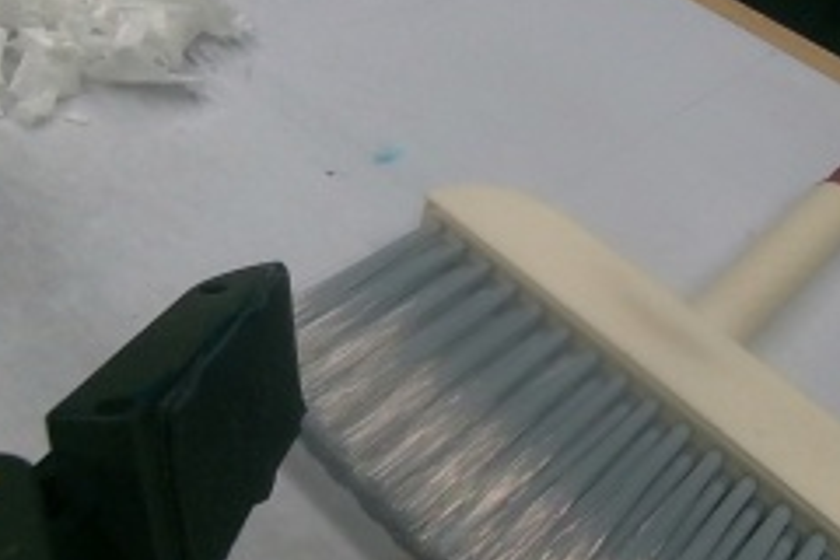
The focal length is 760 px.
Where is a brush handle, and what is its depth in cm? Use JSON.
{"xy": [803, 239], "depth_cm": 28.5}
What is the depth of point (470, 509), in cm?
16.0
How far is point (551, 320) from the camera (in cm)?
20.1
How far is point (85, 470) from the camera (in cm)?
6.4
